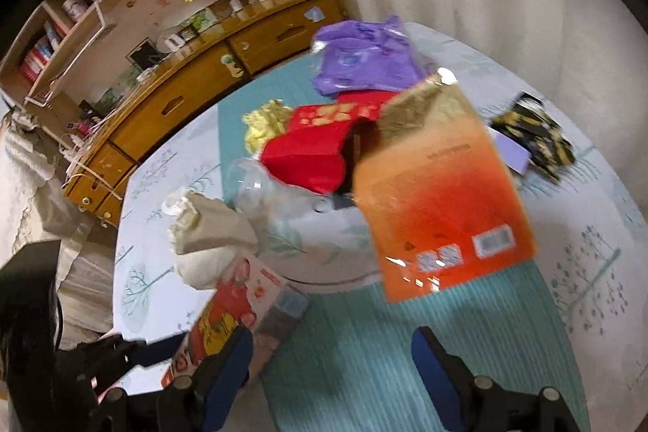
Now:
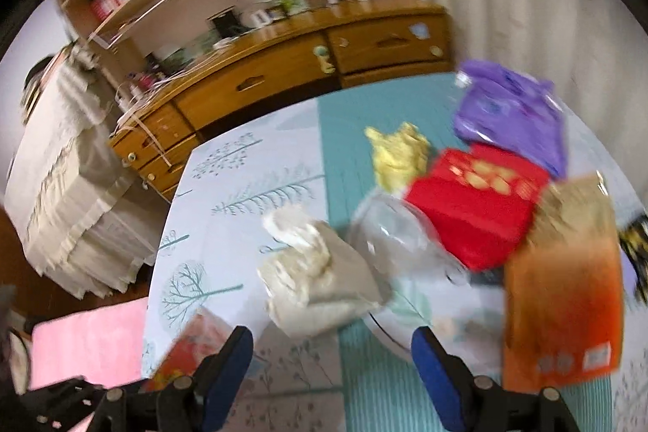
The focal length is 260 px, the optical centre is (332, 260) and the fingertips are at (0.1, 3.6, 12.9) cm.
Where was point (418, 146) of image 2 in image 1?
[274, 114]
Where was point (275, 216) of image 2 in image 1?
[167, 200]
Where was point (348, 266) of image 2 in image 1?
[218, 219]
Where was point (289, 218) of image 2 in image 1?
[174, 198]
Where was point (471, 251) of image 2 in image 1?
[315, 178]
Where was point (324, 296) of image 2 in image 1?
[197, 244]
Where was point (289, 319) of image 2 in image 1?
[188, 274]
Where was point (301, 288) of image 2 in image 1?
[179, 243]
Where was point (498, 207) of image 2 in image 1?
[325, 133]
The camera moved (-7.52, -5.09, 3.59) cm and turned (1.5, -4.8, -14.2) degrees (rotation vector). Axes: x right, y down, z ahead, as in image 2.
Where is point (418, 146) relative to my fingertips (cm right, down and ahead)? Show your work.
Same point in image 1: (274, 114)
Lens distortion: too large to triangulate
Depth ≈ 20.0 cm
Right of the camera ≈ 7.5 cm
Down from the camera ≈ -9.8 cm
Offset = (right, down, depth) - fingertips = (7.5, -9.8, 20.0) - (0.1, 3.6, 12.9) = (7.4, -13.4, 7.1) cm
Between the fingers? no
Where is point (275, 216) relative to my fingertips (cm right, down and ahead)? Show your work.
Same point in image 1: (167, 200)
Lens distortion: too large to triangulate
Depth ≈ 17.0 cm
Right of the camera = (x - centre x) × depth / focal length = (275 - 332) × 17.0 / 260 = -3.7 cm
Down from the camera = (y - centre y) × depth / focal length = (216 - 260) × 17.0 / 260 = -2.9 cm
Offset = (right, down, depth) - fingertips = (-3.7, -2.9, 17.0) - (0.1, 3.6, 12.9) = (-3.8, -6.5, 4.1) cm
Between the fingers? no
